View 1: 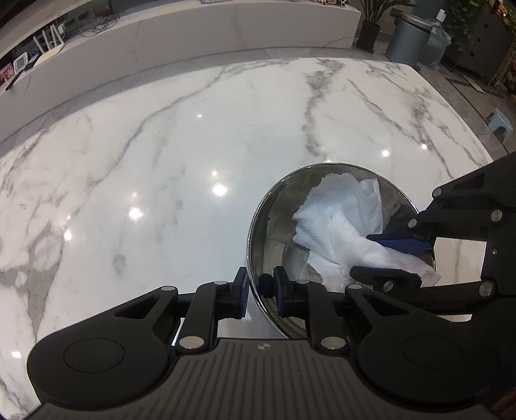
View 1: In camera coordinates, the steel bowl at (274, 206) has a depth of 159mm.
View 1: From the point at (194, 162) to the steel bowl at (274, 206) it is 129mm.
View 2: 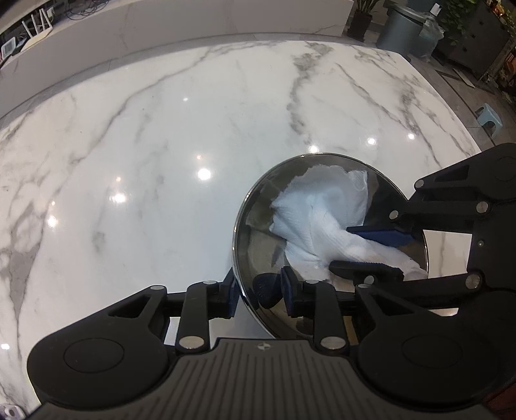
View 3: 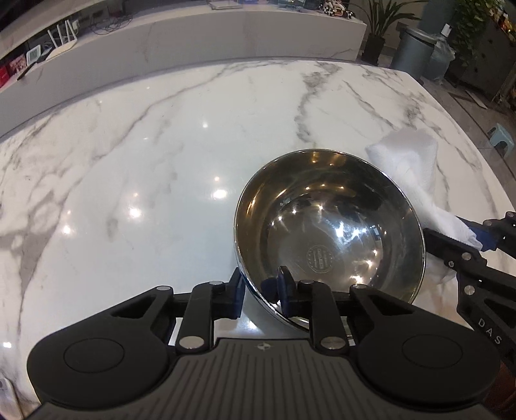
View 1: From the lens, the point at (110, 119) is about 276mm away.
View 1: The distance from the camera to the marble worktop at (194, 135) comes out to 264mm.
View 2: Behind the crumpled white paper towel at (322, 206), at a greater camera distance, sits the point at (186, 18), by 704mm.
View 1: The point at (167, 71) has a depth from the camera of 1013mm.
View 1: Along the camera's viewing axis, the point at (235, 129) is 272mm out.
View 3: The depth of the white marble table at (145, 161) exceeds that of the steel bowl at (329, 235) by 70mm.
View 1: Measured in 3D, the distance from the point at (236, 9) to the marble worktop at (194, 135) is 1132mm.
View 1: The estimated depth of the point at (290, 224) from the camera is 166mm.
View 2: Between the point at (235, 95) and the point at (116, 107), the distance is 155mm.
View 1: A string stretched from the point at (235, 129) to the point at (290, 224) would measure 160mm.
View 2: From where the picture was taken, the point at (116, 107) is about 243mm away.
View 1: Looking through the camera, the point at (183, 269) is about 196mm away.
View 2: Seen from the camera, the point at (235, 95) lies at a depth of 269mm.
